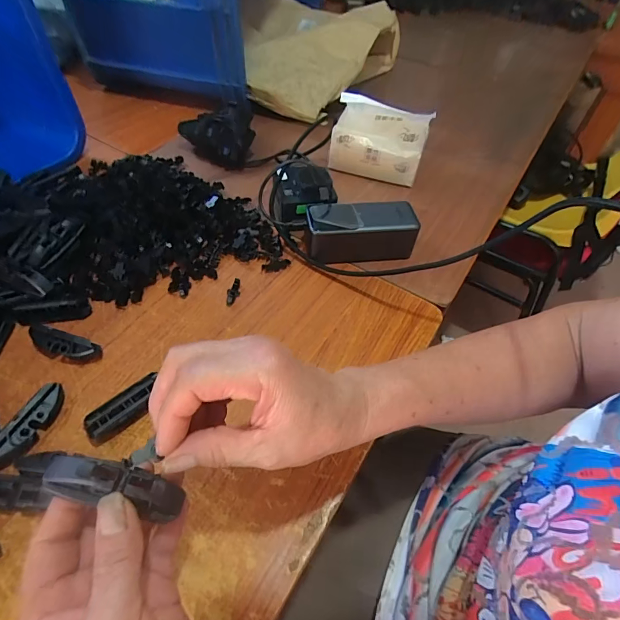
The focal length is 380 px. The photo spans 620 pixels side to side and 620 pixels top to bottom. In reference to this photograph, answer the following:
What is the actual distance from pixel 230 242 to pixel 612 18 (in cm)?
158.1

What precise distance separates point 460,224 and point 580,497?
1.282 ft

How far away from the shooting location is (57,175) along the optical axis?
1.736 ft

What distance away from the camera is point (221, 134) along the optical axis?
554mm

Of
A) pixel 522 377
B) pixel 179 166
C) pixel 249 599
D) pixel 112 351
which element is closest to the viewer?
pixel 249 599

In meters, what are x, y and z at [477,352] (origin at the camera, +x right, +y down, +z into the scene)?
(0.128, 0.033, 0.293)

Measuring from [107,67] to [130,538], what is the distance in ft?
2.622

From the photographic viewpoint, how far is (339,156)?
569 mm

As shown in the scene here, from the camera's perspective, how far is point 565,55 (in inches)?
43.73

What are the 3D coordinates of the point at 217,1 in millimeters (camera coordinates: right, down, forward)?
(-136, -454, 564)

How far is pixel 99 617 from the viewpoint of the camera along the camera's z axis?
0.561 feet

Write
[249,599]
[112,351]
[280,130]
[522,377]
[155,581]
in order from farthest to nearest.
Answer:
[280,130] → [112,351] → [522,377] → [249,599] → [155,581]

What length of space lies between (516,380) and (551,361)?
0.034 m

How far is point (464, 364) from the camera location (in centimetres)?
28.4

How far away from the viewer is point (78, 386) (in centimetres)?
35.2

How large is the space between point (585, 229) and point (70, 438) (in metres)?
0.964

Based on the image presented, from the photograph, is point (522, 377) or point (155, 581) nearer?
point (155, 581)

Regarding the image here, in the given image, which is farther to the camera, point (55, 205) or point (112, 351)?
point (55, 205)

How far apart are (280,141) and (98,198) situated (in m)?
0.325

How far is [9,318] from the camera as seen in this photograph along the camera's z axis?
37.7 cm

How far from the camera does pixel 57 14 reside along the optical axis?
0.756 metres

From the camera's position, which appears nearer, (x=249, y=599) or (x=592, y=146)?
(x=249, y=599)

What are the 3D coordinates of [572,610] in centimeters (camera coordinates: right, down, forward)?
(12.0, 13.8, 17.6)
